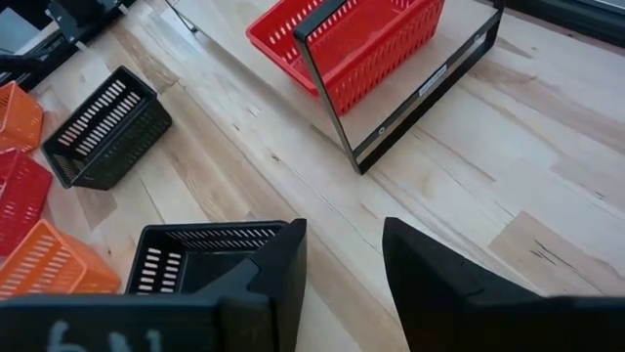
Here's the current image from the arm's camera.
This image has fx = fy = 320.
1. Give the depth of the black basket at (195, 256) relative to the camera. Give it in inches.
13.6
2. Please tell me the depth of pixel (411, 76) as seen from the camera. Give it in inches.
12.0
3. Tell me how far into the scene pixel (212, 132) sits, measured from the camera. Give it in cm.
41.9
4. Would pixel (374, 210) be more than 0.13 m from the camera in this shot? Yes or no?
yes
